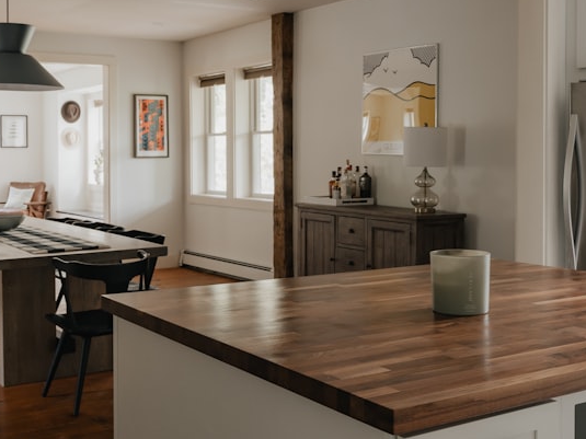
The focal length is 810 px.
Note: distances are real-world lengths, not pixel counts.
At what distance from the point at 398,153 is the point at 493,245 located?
1.19 m

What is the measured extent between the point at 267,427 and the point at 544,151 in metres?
3.16

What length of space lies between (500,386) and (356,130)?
18.0 feet

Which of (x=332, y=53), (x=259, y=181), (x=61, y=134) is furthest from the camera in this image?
(x=61, y=134)

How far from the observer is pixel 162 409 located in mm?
2033

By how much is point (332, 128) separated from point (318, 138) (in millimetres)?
239

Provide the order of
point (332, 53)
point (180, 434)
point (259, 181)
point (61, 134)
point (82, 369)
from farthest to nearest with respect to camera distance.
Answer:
point (61, 134)
point (259, 181)
point (332, 53)
point (82, 369)
point (180, 434)

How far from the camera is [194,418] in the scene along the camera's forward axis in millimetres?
1880

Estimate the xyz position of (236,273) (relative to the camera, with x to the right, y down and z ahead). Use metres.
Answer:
(-0.59, 0.55, 8.43)

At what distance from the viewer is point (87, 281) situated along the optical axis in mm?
4954

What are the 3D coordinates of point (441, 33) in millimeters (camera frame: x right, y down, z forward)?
(1078, -1347, 5755)

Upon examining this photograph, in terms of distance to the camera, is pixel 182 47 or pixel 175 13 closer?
pixel 175 13

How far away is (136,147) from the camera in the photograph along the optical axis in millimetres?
9119

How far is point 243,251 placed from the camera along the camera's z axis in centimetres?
833

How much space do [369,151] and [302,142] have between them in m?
1.05

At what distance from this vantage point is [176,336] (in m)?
1.85

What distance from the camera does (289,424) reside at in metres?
1.54

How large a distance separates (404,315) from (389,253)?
3559mm

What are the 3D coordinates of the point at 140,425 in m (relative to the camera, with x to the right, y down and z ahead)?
(-0.40, 0.54, 2.15)

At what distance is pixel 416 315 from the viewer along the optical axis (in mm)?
1965

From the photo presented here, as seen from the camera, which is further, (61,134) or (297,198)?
(61,134)

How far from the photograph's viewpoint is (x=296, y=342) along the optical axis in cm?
168

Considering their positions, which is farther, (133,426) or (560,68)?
(560,68)
